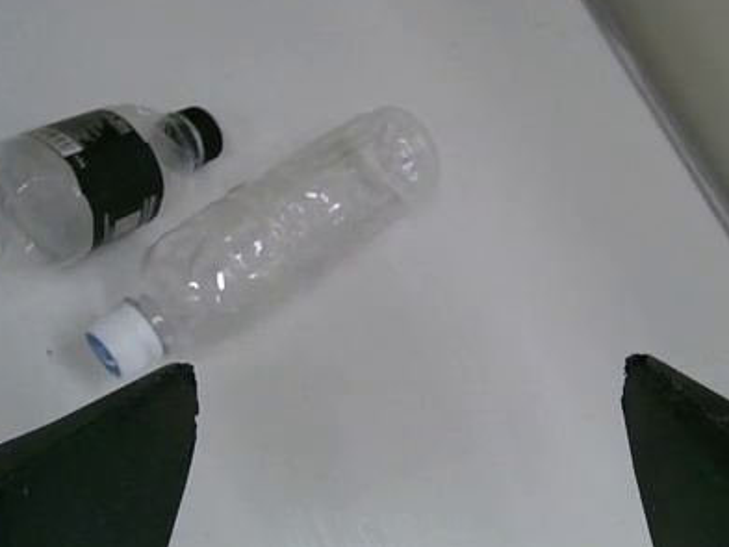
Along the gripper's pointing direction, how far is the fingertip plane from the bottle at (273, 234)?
~17.1 cm.

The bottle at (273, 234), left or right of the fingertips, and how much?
7.4 cm left.

